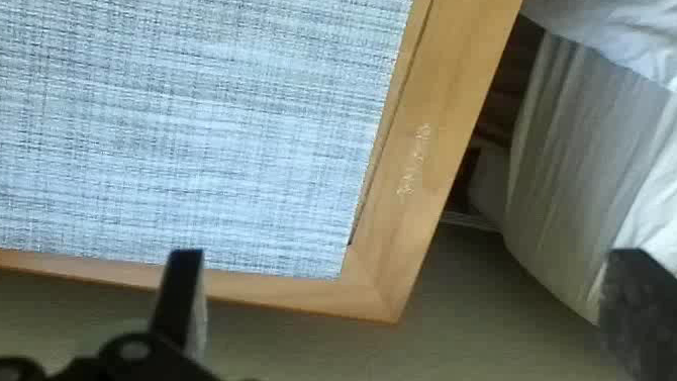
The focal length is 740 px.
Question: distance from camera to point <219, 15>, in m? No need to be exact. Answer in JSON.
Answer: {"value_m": 0.60}

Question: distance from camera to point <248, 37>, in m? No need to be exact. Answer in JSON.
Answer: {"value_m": 0.62}

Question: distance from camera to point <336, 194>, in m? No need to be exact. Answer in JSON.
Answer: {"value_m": 0.70}

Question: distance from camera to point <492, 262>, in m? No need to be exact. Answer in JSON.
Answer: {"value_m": 1.04}

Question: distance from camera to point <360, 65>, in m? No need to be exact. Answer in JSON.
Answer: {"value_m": 0.65}

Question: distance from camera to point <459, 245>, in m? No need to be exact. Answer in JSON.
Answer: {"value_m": 1.05}

